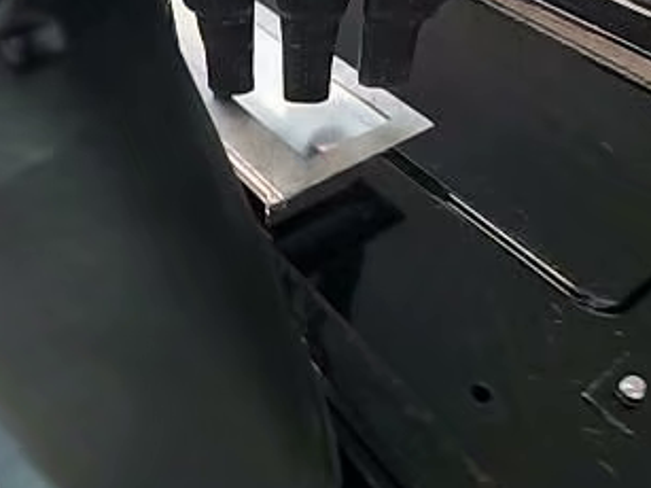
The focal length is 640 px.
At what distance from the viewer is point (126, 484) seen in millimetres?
67

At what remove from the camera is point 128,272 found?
0.054 metres

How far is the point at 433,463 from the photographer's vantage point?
12.8 centimetres

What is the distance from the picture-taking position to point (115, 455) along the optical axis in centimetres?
6.4

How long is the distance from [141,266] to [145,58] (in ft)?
0.058

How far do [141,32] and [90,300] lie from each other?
2.3cm

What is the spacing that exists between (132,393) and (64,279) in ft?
0.047

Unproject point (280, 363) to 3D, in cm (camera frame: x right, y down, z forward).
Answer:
(-0.5, 1.3, 7.3)

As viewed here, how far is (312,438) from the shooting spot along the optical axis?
8.0 centimetres

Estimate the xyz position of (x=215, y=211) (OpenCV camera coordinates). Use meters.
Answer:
(-0.011, -0.003, 0.060)

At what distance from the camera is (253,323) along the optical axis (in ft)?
0.220

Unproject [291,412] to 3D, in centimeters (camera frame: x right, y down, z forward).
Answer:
(-0.4, 1.9, 7.5)

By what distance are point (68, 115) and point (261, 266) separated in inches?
1.14

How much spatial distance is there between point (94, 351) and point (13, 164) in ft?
0.062

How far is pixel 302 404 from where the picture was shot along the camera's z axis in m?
0.078

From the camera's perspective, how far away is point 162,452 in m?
0.065

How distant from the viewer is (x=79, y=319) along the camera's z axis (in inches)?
2.12
